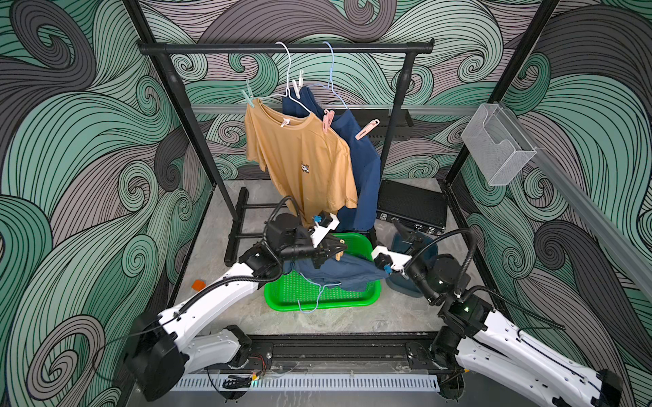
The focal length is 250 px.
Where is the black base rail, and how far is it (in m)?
(295, 352), 0.766 m
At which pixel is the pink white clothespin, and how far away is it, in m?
(364, 131), 0.596 m
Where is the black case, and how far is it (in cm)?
(426, 213), 103.3 cm
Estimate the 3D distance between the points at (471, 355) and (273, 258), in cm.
53.7
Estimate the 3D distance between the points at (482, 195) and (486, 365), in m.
0.679
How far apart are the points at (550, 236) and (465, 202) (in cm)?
41.9
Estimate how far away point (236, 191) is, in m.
1.197
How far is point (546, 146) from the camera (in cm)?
74.0
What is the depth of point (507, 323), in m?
0.495
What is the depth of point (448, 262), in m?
0.516
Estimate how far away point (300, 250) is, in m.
0.620
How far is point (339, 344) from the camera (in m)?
0.780
